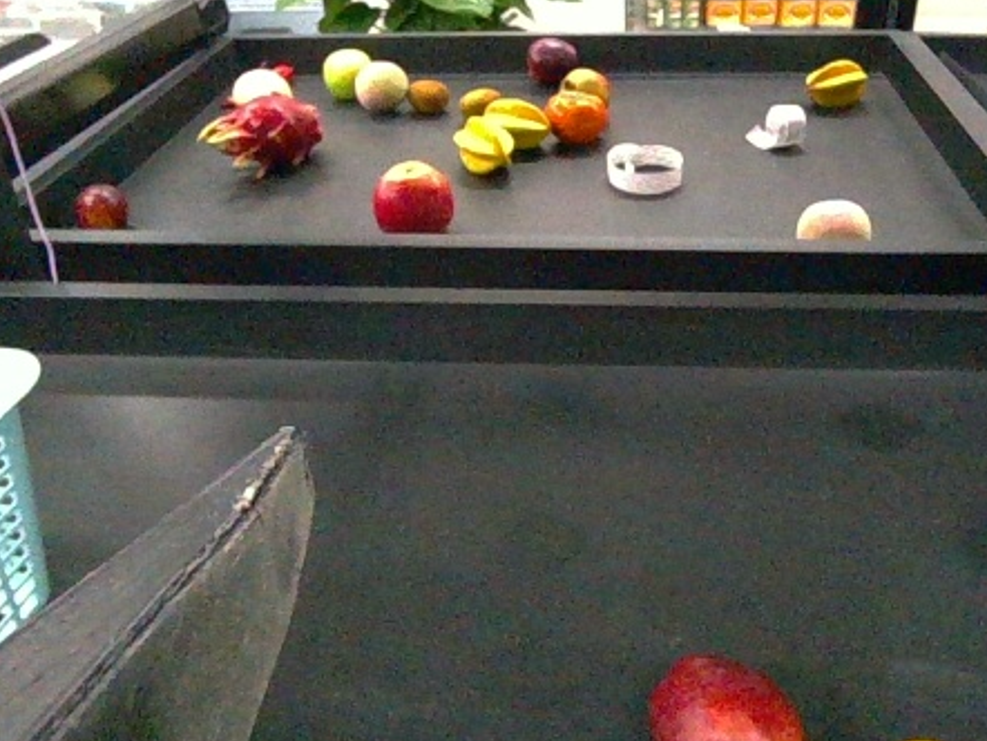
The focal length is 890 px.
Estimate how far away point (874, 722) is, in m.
0.52
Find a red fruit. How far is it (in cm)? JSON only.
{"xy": [724, 722], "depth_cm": 47.4}
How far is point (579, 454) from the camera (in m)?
0.73
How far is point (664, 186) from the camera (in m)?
1.13
